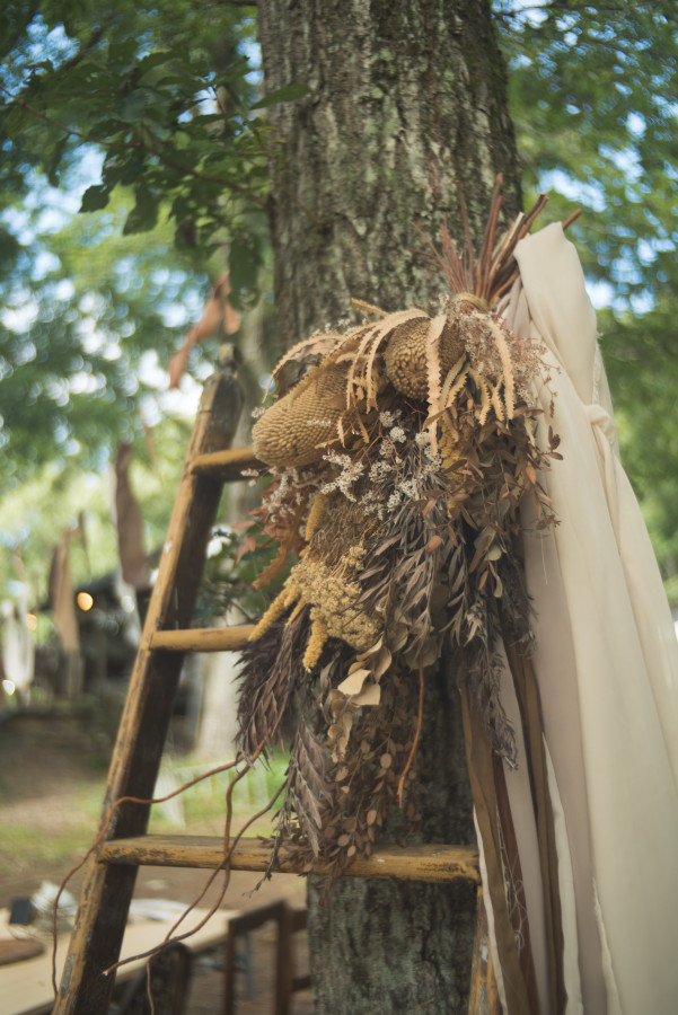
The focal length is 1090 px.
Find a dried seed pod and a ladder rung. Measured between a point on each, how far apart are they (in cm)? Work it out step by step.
Dried seed pod: pixel (301, 420), depth ≈ 125.4 cm
Ladder rung: pixel (261, 856), depth ≈ 124.9 cm
Offset in the image plane ≈ 50.1 cm
Depth offset = 125.4 - 124.9 = 0.5 cm
Straight-line distance = sqrt(offset in the image plane^2 + depth offset^2) = sqrt(50.1^2 + 0.5^2) = 50.1 cm
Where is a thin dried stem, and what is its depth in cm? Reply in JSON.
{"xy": [416, 731], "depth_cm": 120.9}
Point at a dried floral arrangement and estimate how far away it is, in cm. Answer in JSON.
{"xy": [390, 541], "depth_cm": 117.9}
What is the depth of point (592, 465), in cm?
125.2
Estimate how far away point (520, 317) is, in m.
1.324
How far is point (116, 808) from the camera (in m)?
1.422
